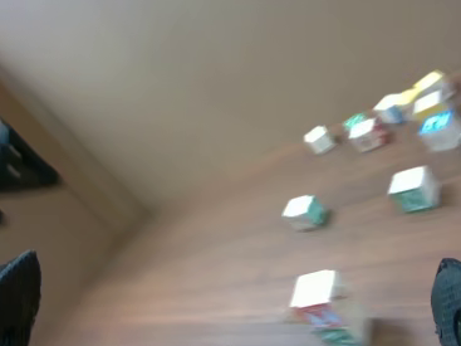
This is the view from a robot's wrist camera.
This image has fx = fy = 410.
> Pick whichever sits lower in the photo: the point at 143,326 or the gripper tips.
the point at 143,326
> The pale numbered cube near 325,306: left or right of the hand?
right
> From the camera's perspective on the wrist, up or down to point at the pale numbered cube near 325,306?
down
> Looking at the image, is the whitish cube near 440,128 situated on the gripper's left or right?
right
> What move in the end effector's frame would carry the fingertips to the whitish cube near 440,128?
right 0.217 m, down 0.112 m and forward 0.328 m
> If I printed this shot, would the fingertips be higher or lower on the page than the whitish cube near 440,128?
lower
